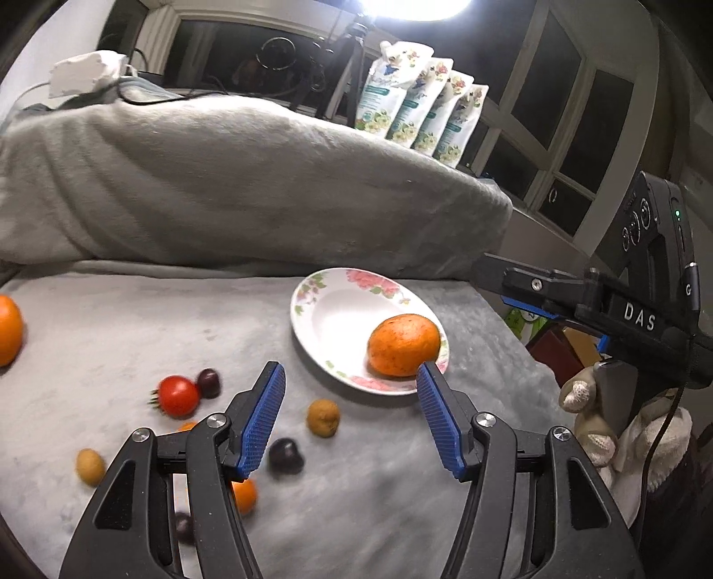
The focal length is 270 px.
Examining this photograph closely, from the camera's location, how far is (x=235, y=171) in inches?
8.97

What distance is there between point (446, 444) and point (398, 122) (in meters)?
0.55

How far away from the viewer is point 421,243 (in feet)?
1.35

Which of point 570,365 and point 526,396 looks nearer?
point 526,396

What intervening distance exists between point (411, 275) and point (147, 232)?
0.39 metres

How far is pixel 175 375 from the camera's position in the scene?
191mm

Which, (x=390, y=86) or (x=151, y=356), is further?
(x=390, y=86)

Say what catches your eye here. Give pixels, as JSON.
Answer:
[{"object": "dark windows", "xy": [575, 107]}]

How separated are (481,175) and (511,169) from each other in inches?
11.63

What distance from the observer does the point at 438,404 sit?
3.30 inches

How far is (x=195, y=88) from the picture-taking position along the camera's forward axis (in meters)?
0.65

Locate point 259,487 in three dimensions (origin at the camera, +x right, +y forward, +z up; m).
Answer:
(-0.064, 0.149, -0.134)

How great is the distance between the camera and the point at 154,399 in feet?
0.54

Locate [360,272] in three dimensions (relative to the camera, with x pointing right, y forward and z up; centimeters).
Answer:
(1.2, 35.3, 3.0)

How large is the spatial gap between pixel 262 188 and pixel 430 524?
1.118ft

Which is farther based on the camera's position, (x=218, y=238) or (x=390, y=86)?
(x=390, y=86)

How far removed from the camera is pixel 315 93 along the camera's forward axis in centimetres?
30.5

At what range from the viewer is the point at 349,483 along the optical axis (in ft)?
0.56
